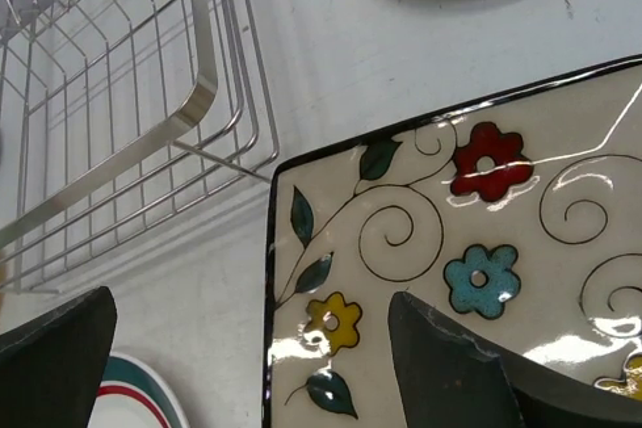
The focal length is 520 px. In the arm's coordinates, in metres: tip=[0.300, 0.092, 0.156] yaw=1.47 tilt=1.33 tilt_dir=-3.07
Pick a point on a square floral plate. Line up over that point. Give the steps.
Square floral plate: pixel (529, 209)
Going straight down, the gripper lands at: (424, 367)
Error right in the picture ≈ 0.062 m
Error up in the picture ≈ 0.066 m
Picture right, in the arm's axes = (cos(yaw), sin(yaw)) = (cos(1.47), sin(1.47)) = (0.101, 0.995)
Picture up, in the arm's axes = (-sin(yaw), cos(yaw)) = (-0.995, 0.101)
Move = error right * picture right + error up * picture up = 0.062 * (0.101, 0.995) + 0.066 * (-0.995, 0.101) = (-0.059, 0.068) m
Goal = tip + move = (0.300, 0.092) + (-0.059, 0.068) = (0.241, 0.160) m
Length of the move = sqrt((-0.059)^2 + 0.068^2) = 0.090 m
Lined up already (within 0.02 m)? 0.090 >= 0.02, so no
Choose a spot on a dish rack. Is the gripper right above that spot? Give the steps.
Dish rack: pixel (116, 82)
Going straight down, the gripper lands at: (424, 367)
Error right in the picture ≈ -0.265 m
Error up in the picture ≈ 0.290 m
Picture right, in the arm's axes = (cos(yaw), sin(yaw)) = (cos(1.47), sin(1.47)) = (0.101, 0.995)
Picture up, in the arm's axes = (-sin(yaw), cos(yaw)) = (-0.995, 0.101)
Move = error right * picture right + error up * picture up = -0.265 * (0.101, 0.995) + 0.290 * (-0.995, 0.101) = (-0.315, -0.234) m
Goal = tip + move = (0.300, 0.092) + (-0.315, -0.234) = (-0.015, -0.142) m
Length of the move = sqrt((-0.315)^2 + (-0.234)^2) = 0.392 m
Lined up (within 0.02 m)? 0.392 >= 0.02, so no
